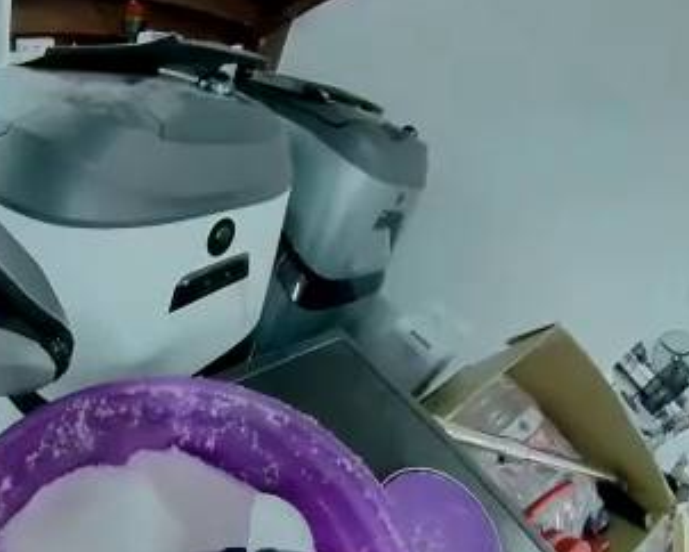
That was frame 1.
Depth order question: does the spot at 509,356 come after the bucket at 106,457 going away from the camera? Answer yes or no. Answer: Yes
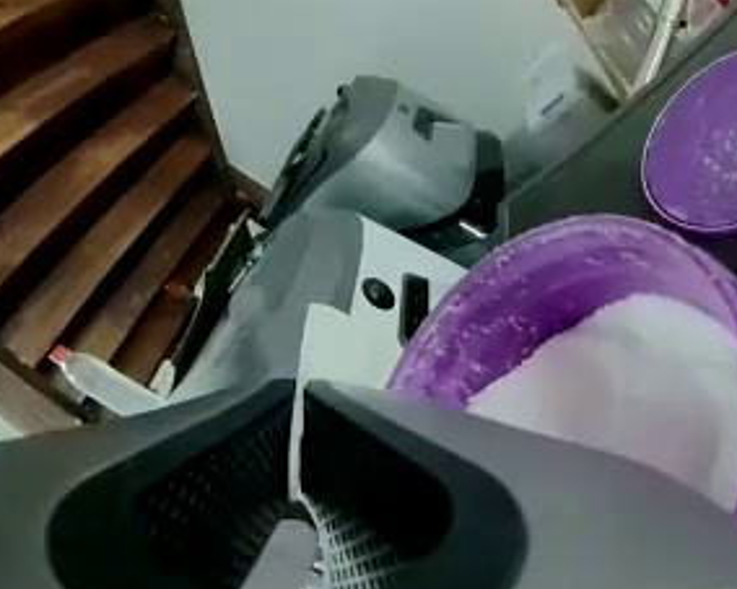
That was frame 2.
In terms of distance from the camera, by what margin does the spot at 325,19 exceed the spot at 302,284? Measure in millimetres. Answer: About 595 mm
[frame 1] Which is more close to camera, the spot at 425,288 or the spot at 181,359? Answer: The spot at 181,359
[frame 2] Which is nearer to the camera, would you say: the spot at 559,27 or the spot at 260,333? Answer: The spot at 260,333
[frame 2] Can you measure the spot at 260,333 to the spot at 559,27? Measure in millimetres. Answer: About 1310 mm
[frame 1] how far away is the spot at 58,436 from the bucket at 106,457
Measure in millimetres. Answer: About 30 mm
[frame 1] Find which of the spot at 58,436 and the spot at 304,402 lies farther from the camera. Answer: The spot at 304,402
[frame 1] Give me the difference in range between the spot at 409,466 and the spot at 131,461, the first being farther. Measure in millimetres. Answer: About 218 mm
